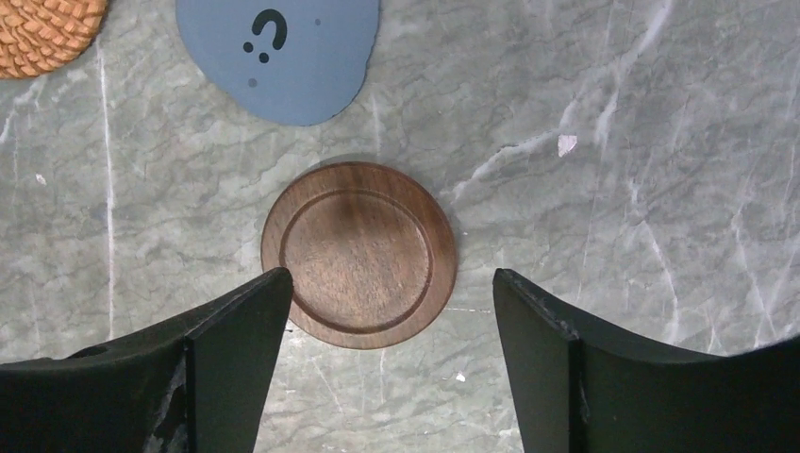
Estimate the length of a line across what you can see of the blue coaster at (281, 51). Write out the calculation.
Real size ~ 7.2 cm
Edge pixels: (195, 62), (366, 62)
Size in pixels = 366 - 195 = 171 px
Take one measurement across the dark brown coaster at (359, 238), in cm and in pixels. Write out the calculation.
Real size ~ 9.0 cm
Edge pixels: (315, 169), (406, 339)
Size in pixels = sqrt((406 - 315)**2 + (339 - 169)**2) = 193 px
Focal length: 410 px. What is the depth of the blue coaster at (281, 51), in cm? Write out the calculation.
Depth = focal length * real size / size in pixels = 410 * 7.2 / 171 = 17.3 cm
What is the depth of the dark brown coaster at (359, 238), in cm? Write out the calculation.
Depth = focal length * real size / size in pixels = 410 * 9.0 / 193 = 19.1 cm
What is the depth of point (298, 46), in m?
0.167
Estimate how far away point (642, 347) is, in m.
0.073
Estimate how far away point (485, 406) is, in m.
0.210
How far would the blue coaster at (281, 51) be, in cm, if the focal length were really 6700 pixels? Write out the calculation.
Depth = focal length * real size / size in pixels = 6700 * 7.2 / 171 = 282.1 cm
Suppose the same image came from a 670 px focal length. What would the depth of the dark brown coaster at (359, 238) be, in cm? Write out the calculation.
Depth = focal length * real size / size in pixels = 670 * 9.0 / 193 = 31.2 cm
